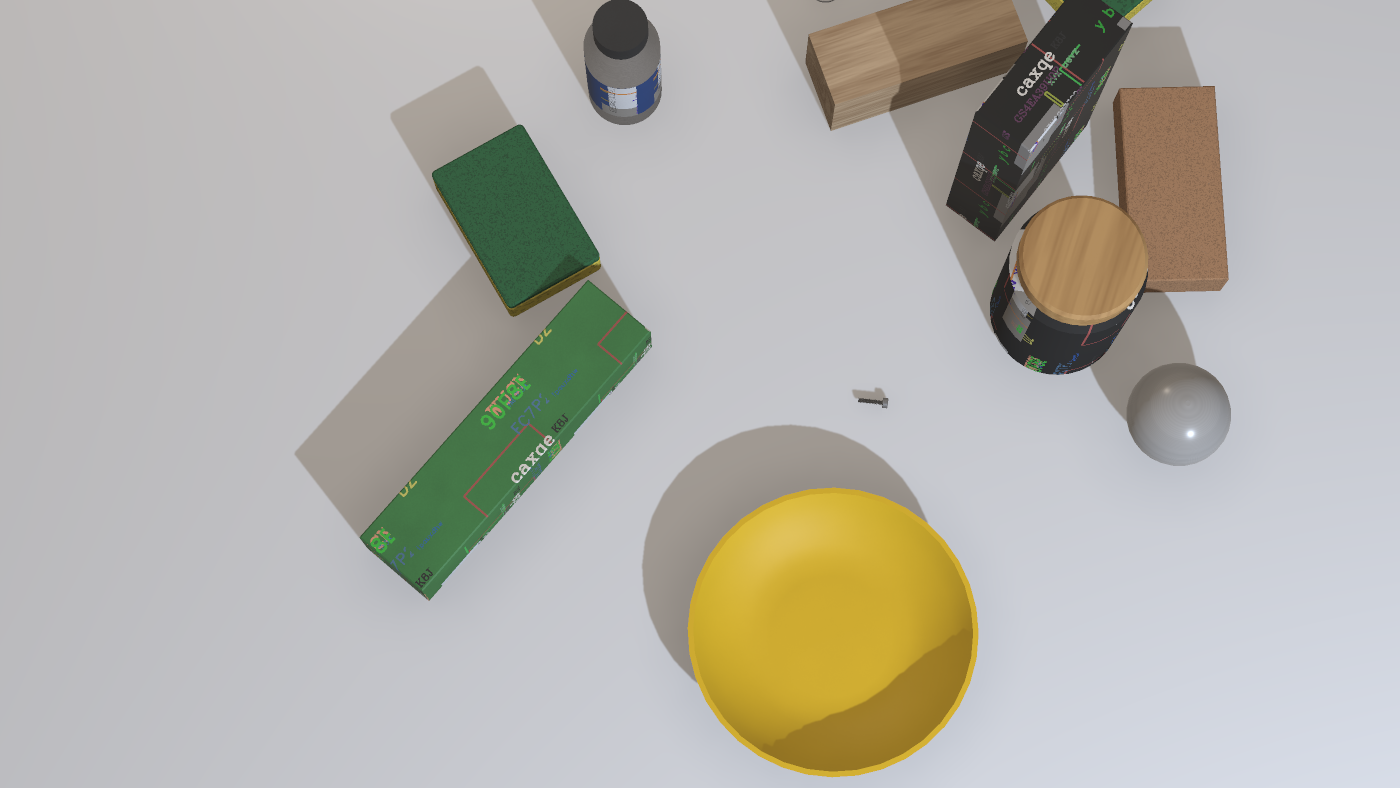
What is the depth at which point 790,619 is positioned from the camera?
145.4cm

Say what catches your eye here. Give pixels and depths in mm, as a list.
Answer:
- box (507,440): 1441 mm
- bottle (623,63): 1436 mm

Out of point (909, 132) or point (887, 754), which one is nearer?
point (887, 754)

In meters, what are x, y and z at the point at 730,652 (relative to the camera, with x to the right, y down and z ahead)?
(0.017, 0.141, 1.444)

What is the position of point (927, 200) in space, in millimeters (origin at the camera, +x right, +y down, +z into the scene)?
(130, -110, 1511)

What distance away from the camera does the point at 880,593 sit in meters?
1.457

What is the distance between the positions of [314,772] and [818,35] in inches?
19.41

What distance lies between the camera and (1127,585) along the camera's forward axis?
1.463 metres

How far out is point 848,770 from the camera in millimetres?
1412

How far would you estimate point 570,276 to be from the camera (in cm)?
148.2

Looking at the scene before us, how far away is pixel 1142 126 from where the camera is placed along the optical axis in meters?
1.493

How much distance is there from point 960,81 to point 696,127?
0.502ft

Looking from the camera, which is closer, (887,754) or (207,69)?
(887,754)

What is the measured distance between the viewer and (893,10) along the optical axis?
1487 millimetres

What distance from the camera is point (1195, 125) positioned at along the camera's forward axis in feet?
4.900

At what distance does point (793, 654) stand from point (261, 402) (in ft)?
1.080

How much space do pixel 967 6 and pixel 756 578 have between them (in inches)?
13.46
